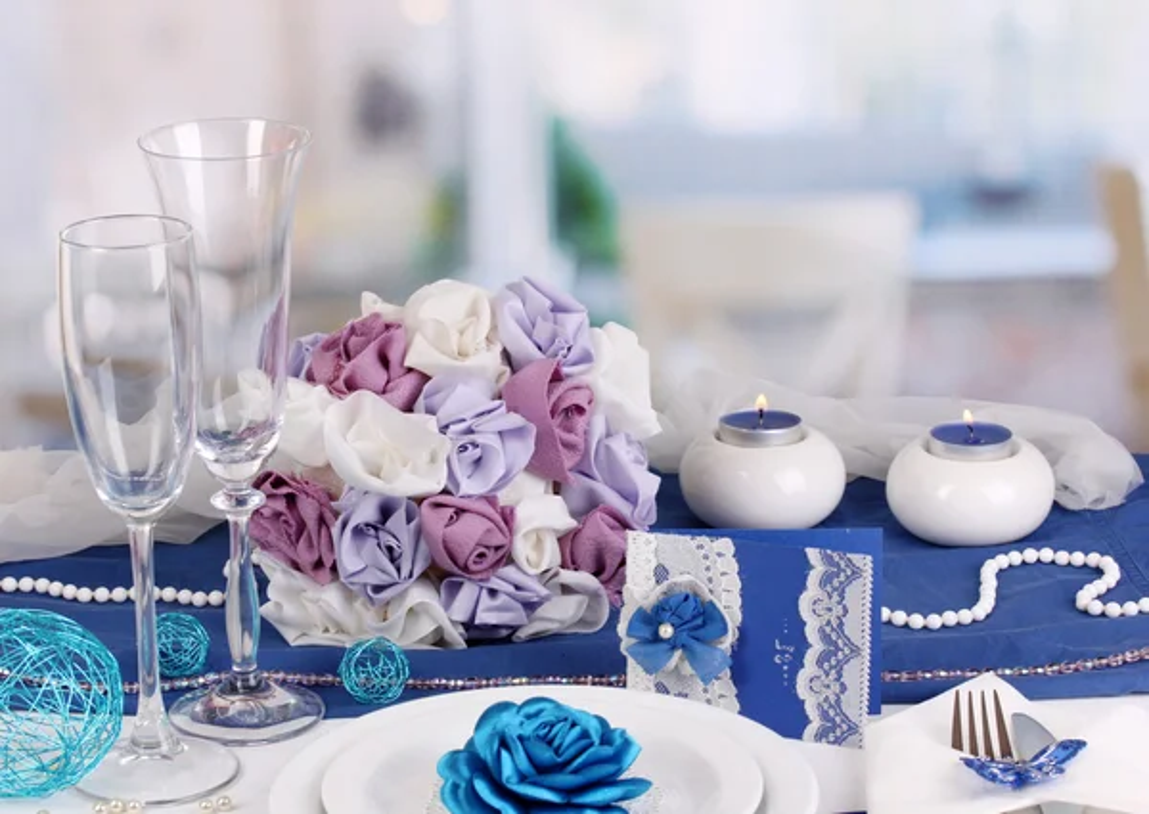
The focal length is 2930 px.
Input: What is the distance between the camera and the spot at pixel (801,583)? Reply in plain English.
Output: It's 1.14m away.
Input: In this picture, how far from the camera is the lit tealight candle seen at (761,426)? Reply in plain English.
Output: 1.36m or so.
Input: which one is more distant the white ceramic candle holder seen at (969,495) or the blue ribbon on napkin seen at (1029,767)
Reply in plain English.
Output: It would be the white ceramic candle holder.
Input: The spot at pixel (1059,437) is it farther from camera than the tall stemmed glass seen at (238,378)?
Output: yep
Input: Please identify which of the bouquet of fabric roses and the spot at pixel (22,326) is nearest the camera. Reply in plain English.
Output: It looks like the bouquet of fabric roses is nearer.
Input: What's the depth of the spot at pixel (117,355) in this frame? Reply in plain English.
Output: About 1.06m from the camera.
